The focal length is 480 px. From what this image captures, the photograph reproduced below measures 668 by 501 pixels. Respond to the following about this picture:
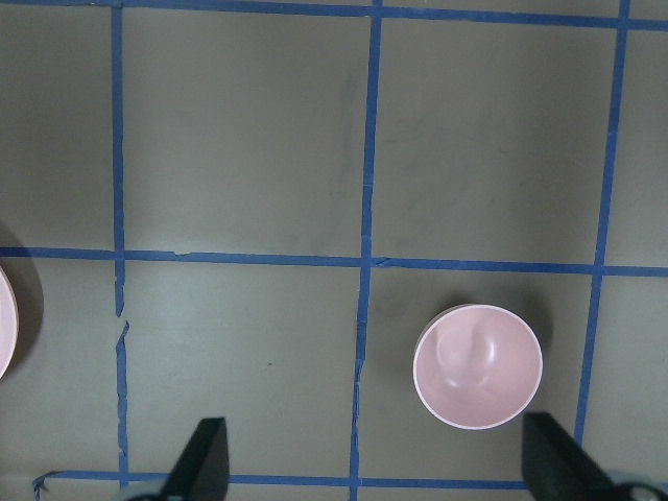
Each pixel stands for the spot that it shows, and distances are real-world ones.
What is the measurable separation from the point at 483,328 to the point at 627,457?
0.721ft

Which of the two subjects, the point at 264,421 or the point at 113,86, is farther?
the point at 264,421

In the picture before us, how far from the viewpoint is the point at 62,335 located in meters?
0.484

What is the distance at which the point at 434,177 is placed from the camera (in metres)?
0.470

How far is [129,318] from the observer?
0.484 meters

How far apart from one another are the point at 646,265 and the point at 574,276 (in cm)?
7.4

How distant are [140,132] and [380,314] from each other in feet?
0.957

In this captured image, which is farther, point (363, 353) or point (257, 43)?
point (363, 353)

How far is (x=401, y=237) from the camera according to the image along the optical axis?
0.478 m

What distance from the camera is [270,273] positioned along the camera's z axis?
18.90 inches

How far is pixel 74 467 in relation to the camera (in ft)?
1.659

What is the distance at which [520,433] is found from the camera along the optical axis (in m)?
0.511

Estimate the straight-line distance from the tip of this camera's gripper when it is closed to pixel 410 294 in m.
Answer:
0.333

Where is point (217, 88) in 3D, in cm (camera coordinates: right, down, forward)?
(-11.0, -15.4, 45.4)

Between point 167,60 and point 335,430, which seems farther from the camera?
point 335,430

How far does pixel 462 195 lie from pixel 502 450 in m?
0.274

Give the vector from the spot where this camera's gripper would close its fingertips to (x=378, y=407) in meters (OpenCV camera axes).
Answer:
(0.032, 0.104, 0.343)

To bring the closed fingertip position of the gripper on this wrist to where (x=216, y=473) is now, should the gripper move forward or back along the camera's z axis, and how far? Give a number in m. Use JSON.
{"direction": "back", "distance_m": 0.028}

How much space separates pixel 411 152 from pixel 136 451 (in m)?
0.415

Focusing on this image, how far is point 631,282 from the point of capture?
0.488m

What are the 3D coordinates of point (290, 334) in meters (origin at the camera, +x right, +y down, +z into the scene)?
(-0.045, 0.083, 0.489)

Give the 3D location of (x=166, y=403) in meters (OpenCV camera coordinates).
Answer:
(-0.173, 0.155, 0.497)

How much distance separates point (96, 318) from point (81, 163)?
0.153 meters

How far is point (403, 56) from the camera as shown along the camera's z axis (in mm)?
453

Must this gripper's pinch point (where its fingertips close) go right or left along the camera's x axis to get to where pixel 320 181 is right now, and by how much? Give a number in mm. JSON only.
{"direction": "left", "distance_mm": 26}
